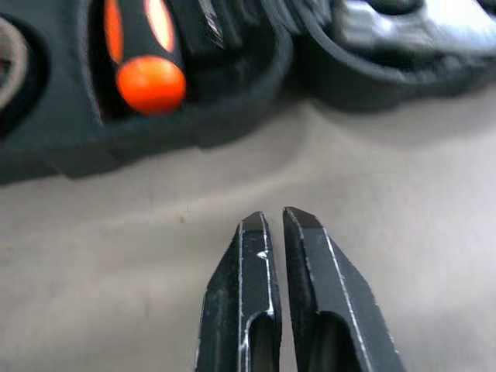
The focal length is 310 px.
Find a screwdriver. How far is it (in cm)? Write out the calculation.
Position in the image: (142, 40)
Endpoints: (112, 60), (180, 48)
Span in pixels = sqrt((180 - 112)^2 + (60 - 48)^2) = 69 px
Real span ≈ 2.3 cm
Distance = focal length * real span / span in pixels = 310 * 2.3 / 69 = 10.3 cm
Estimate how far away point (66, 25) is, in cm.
10.5
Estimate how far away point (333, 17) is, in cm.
11.2
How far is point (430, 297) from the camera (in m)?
0.095
